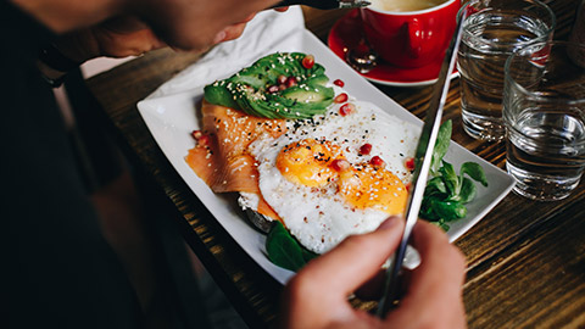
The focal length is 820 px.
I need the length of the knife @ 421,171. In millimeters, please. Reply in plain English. Judging from the image, the knife @ 421,171 is about 191 millimetres long.
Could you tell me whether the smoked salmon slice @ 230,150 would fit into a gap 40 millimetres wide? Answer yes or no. no
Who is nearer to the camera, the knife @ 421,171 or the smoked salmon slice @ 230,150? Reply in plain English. The nearer to the camera, of the knife @ 421,171 and the smoked salmon slice @ 230,150, is the knife.
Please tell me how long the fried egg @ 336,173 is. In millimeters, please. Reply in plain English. The true length of the fried egg @ 336,173, not its pixel size, is 134 millimetres.
